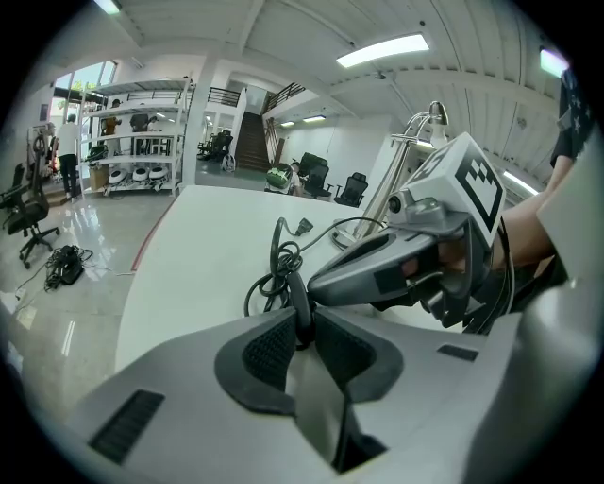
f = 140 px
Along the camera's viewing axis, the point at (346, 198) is 304.3 centimeters out.
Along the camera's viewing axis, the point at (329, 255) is 23.3 centimeters out.
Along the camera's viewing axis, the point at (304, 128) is 414.1 centimeters out.
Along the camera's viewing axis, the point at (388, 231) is 13.3 centimeters out.
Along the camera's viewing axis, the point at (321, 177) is 303.4 centimeters out.
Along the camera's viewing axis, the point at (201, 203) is 26.4 centimeters out.
